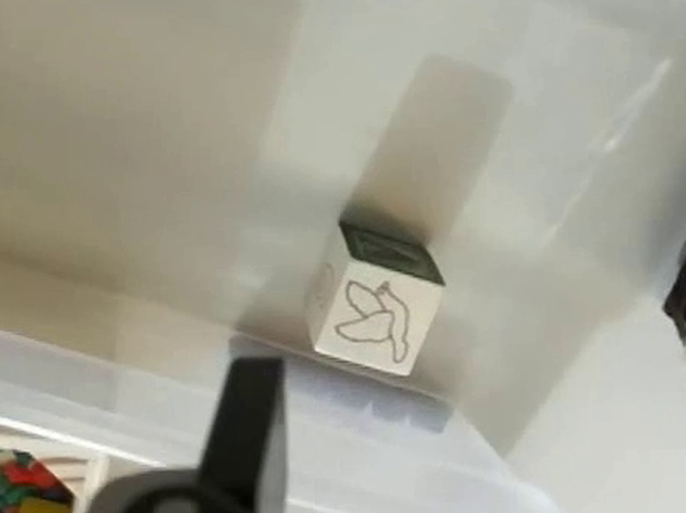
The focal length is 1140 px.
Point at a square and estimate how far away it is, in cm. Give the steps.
Location: (376, 310)
Endpoints: (354, 362), (393, 237)
Size in pixels = sqrt((393 - 354)**2 + (362 - 237)**2) = 131 px
Real size ~ 3.9 cm
Depth = focal length * real size / size in pixels = 1140 * 3.9 / 131 = 33.9 cm
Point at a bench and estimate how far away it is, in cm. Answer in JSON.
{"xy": [86, 39], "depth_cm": 31.0}
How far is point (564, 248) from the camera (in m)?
0.362
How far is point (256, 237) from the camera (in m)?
0.342
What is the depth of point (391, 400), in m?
0.359
